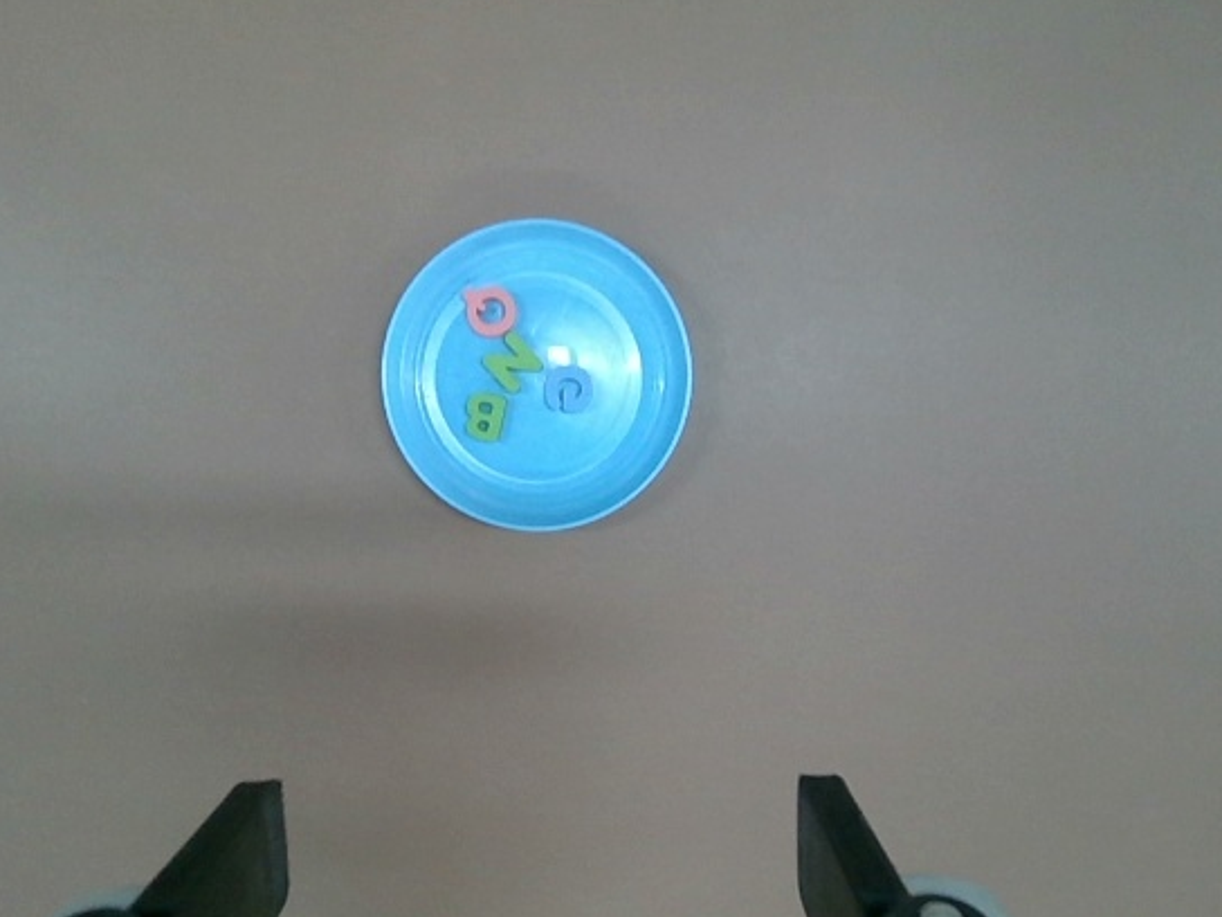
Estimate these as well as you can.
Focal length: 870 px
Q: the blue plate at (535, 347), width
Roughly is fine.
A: Around 20 cm, I'd say.
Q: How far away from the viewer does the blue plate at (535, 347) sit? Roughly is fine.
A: That's 57 cm.
